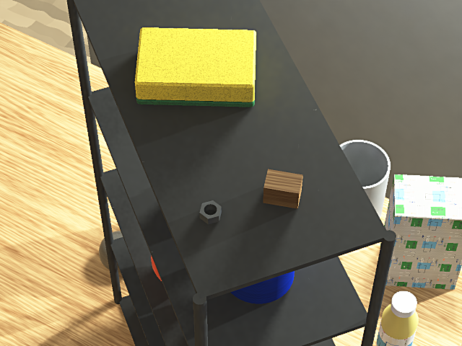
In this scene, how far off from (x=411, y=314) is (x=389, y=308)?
31 millimetres

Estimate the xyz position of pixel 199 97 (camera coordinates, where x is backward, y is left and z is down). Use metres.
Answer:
(-1.002, 0.027, -0.065)

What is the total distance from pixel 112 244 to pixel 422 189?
39.4 cm

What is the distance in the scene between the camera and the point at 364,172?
1.64 m

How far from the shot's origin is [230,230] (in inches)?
36.87

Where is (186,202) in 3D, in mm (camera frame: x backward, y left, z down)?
(-953, 36, 24)

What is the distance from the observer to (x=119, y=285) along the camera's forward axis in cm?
152.1

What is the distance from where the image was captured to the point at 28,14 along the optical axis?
2767 millimetres

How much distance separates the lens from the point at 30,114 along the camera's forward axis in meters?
1.75

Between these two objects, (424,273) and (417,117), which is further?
(417,117)

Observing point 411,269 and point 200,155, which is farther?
point 411,269

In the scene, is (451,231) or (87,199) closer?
(451,231)

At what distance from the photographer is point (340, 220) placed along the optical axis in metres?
0.94

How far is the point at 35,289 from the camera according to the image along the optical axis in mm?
1568

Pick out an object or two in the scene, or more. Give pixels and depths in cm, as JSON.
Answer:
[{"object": "bottle", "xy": [398, 321], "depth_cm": 141.4}, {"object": "nut", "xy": [208, 207], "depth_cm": 94.4}]

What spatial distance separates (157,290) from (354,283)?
42.2 centimetres

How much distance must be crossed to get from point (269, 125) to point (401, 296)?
0.48m

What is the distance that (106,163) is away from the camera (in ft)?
5.55
